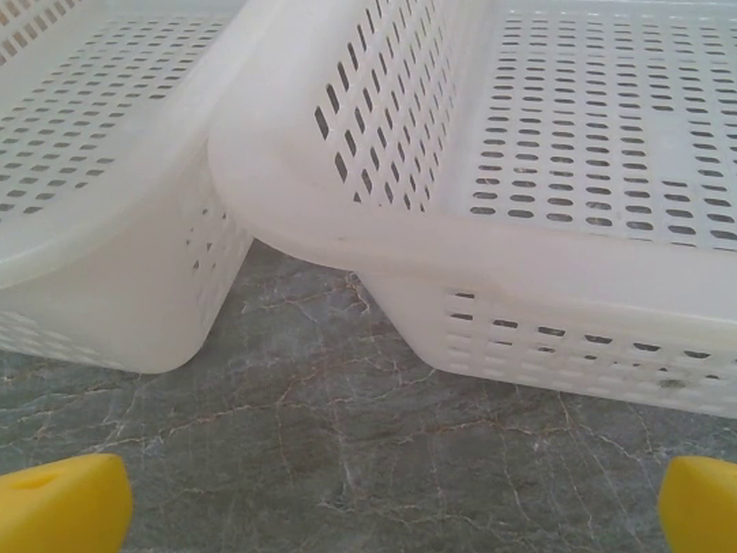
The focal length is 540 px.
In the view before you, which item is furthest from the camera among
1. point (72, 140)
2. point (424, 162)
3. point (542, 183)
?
point (72, 140)

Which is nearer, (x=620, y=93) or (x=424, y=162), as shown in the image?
(x=424, y=162)

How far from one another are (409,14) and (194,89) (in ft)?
0.372

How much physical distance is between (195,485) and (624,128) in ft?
0.789

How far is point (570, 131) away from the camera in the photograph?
0.838ft

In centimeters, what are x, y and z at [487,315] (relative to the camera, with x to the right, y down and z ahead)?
(2.8, 0.9, 12.4)

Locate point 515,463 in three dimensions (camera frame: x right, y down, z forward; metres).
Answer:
(0.046, 0.058, 0.164)

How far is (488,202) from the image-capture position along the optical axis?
22.9 centimetres

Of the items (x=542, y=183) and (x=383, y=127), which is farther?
(x=542, y=183)

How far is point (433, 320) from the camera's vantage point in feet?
0.451

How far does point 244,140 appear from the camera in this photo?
0.346 ft

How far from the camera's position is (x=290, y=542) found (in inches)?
6.14

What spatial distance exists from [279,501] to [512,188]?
15.7 cm

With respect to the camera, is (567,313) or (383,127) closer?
(567,313)

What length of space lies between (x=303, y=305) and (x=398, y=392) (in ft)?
0.175

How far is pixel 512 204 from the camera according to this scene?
0.227 metres

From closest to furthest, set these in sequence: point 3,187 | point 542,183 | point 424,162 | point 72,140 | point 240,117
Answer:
point 240,117
point 424,162
point 542,183
point 3,187
point 72,140

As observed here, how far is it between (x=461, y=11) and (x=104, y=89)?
0.210 m

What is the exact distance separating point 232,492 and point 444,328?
87 millimetres

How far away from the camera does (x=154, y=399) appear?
19.1 cm

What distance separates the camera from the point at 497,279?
8.0 cm

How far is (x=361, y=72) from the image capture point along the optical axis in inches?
6.26

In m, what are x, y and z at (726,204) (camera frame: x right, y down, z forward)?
(0.150, -0.030, 0.217)
